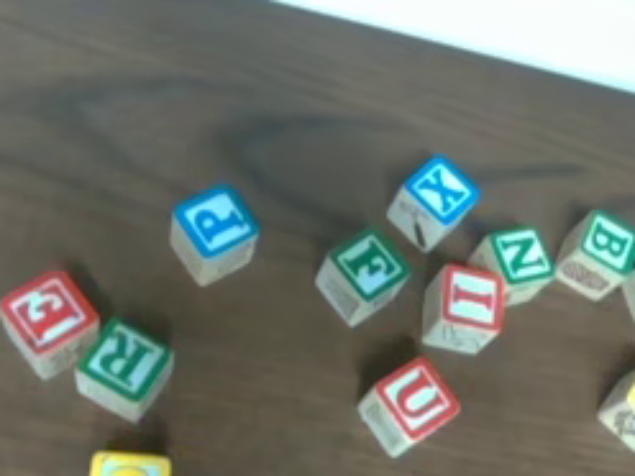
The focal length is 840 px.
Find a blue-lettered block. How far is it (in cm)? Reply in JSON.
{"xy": [211, 229], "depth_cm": 37.3}
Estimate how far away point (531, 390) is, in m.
0.419
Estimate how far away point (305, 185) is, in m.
0.430
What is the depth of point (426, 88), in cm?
47.5
